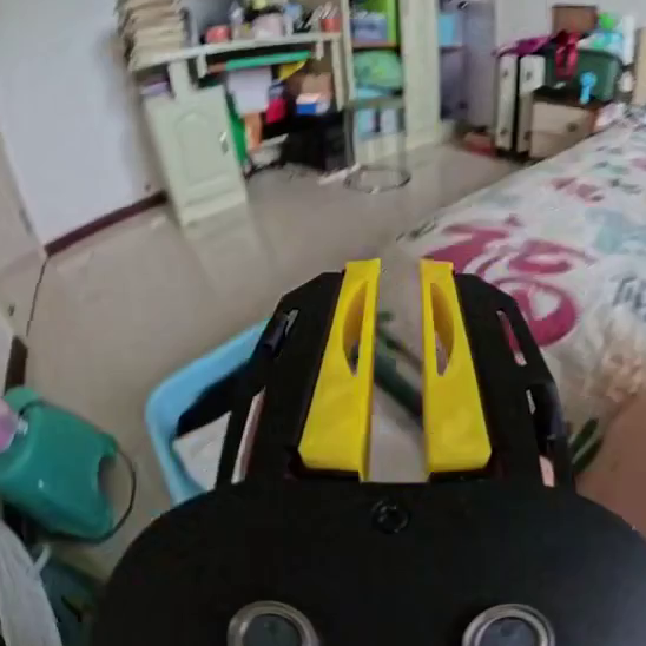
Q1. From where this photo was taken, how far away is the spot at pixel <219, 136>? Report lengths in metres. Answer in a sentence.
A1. The range from the camera to the spot at pixel <219, 136> is 2.315 m.

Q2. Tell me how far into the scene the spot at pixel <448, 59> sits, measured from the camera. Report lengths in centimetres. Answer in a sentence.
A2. Along the camera's viewing axis, the spot at pixel <448, 59> is 281.3 cm out.

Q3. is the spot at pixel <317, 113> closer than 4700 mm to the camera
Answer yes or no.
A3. yes

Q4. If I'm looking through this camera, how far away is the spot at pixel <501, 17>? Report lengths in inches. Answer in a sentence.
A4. The spot at pixel <501, 17> is at a depth of 82.7 in.

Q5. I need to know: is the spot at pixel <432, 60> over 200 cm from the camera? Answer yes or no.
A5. yes

